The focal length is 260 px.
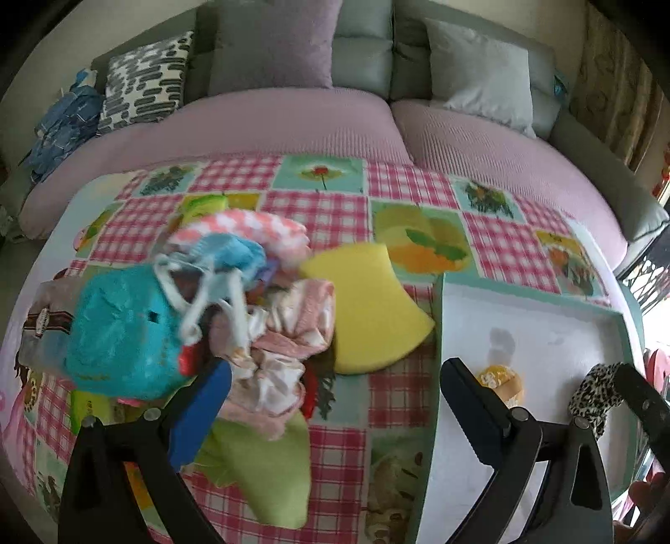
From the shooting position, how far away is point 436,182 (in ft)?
1.063

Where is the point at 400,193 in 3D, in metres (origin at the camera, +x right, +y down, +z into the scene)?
(0.084, -0.120, 0.303)

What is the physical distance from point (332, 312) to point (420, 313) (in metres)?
0.065

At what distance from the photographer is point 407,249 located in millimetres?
251

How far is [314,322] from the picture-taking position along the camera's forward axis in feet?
0.501

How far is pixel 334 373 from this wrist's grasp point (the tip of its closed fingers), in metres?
0.059

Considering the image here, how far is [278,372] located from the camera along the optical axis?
13.5 centimetres

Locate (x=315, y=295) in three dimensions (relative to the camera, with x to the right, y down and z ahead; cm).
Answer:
(-1.1, 0.4, 15.5)

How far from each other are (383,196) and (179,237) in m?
0.234

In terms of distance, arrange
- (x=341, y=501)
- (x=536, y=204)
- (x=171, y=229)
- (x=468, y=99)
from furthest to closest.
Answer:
(x=468, y=99)
(x=536, y=204)
(x=171, y=229)
(x=341, y=501)

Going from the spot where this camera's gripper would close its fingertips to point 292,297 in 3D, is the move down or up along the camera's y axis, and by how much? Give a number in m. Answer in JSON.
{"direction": "up", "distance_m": 0.029}

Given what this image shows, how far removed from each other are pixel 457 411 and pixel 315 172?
1.046 feet

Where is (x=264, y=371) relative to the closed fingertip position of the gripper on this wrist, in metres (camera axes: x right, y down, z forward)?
(-0.038, 0.012, 0.004)

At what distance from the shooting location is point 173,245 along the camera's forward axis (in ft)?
0.486

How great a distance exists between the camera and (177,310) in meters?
0.122

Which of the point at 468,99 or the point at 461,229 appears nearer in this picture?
the point at 461,229

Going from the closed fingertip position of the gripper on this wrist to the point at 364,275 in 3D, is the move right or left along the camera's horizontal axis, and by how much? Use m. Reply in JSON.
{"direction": "right", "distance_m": 0.023}

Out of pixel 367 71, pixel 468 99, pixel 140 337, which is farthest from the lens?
pixel 367 71

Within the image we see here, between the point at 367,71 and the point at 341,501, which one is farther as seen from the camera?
the point at 367,71

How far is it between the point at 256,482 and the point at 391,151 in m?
0.490

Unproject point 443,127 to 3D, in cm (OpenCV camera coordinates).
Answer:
(26.2, -38.6, 48.8)

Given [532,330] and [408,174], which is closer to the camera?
[532,330]

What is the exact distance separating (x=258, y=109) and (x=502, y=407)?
2.180 ft

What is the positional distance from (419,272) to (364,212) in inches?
3.74

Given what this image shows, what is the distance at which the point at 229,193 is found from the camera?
29.3cm

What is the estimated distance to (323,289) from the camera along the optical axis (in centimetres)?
15.9

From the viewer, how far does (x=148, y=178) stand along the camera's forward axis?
32.5cm
